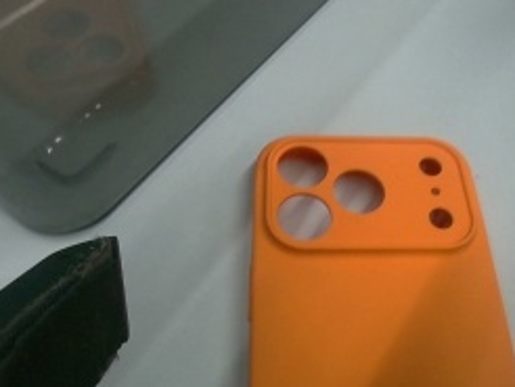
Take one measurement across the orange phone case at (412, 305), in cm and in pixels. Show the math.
True size ≈ 7.4 cm
Endpoints: (252, 305), (501, 305)
Size in pixels = 501 - 252 = 249 px
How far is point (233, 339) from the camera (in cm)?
14.0
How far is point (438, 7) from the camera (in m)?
0.217
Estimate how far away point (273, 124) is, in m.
0.178
